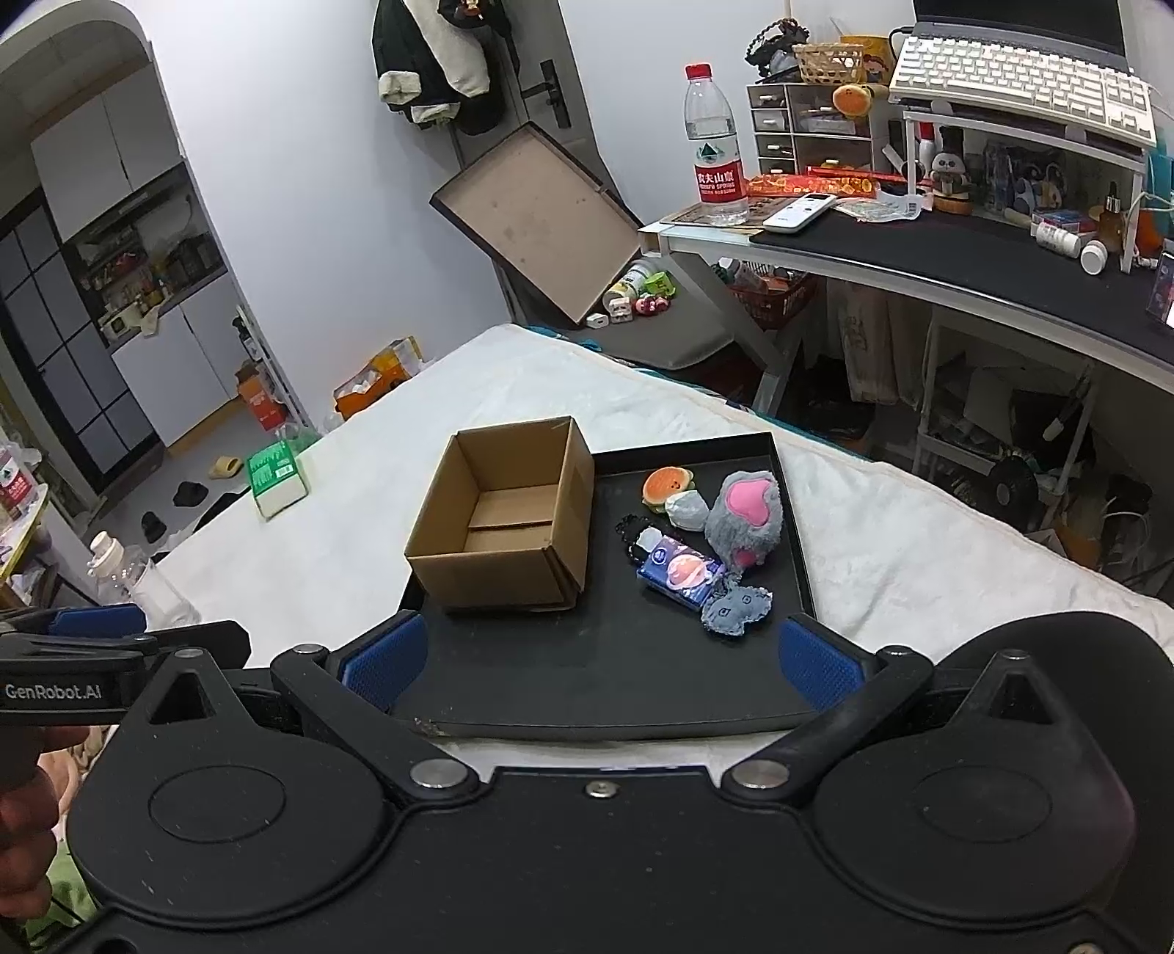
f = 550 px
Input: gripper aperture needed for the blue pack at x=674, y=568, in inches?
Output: About 2.7 inches
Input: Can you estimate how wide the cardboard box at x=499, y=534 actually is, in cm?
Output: About 18.4 centimetres
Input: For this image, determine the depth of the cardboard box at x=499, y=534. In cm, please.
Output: About 62.4 centimetres
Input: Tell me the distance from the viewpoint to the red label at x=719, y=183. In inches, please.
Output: About 23.4 inches
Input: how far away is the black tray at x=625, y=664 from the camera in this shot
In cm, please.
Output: About 47.5 centimetres
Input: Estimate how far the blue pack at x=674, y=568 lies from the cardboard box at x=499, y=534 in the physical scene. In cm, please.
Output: About 22.0 centimetres
